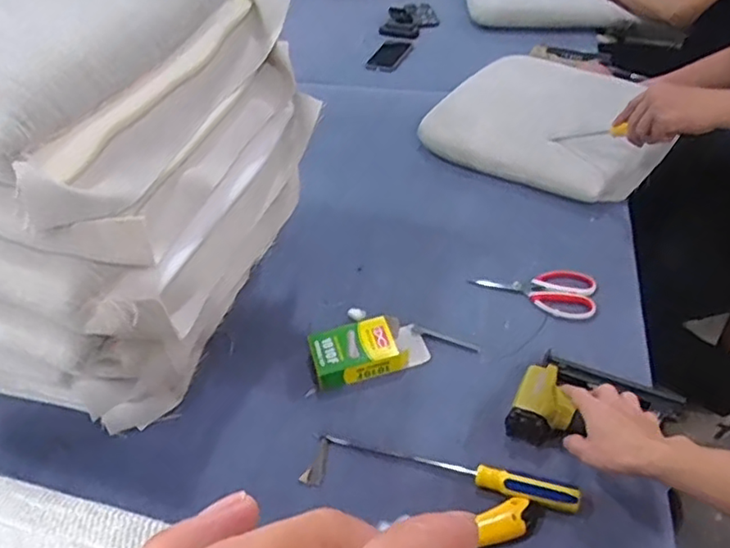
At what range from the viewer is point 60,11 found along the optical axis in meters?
0.619

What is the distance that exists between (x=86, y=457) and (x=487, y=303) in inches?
22.64

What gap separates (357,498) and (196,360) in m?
0.301

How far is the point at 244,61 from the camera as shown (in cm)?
79.1

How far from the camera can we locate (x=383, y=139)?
1.264 m

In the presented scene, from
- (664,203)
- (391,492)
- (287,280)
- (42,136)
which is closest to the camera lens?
(42,136)

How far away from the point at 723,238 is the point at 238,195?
2.961ft

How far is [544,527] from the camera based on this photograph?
2.187ft

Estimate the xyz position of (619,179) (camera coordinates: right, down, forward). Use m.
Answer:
(0.458, -0.170, 1.099)

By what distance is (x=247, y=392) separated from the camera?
836 mm

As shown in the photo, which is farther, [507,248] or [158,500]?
[507,248]

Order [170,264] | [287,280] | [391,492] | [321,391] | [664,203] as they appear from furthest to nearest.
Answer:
[664,203]
[287,280]
[321,391]
[391,492]
[170,264]

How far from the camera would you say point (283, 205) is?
833 mm

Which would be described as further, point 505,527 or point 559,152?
point 559,152

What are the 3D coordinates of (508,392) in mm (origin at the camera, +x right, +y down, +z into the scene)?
(185, 153, 797)

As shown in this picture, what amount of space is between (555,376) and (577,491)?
0.499 ft

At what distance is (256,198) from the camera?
770 millimetres

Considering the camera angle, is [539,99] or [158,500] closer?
[158,500]

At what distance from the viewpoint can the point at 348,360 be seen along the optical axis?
2.706ft

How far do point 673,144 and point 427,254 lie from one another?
0.421 metres

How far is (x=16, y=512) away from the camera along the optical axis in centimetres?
22.7

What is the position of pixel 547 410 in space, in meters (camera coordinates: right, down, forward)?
(0.217, 0.162, 0.730)

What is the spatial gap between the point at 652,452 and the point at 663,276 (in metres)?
0.830
